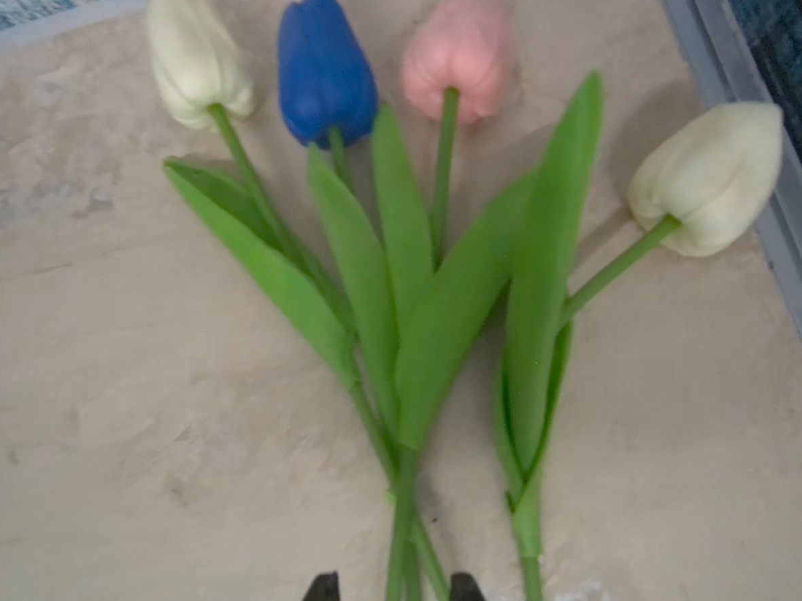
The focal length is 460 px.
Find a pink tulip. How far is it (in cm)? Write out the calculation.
Pixel: (462, 45)
Endpoints: (407, 48), (511, 66)
Size in pixels = √((511 - 407)² + (66 - 48)²) = 106 px
Real size ≈ 3.4 cm
Distance from the camera = focal length × real size / size in pixels = 460 × 3.4 / 106 = 14.8 cm
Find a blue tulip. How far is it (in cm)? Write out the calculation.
Pixel: (327, 79)
Endpoints: (278, 73), (368, 62)
Size in pixels = √((368 - 278)² + (73 - 62)²) = 91 px
Real size ≈ 2.9 cm
Distance from the camera = focal length × real size / size in pixels = 460 × 2.9 / 91 = 14.7 cm
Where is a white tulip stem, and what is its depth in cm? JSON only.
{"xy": [669, 223], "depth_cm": 14.4}
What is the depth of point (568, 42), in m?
0.177
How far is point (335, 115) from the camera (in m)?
0.147
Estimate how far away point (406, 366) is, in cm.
13.6
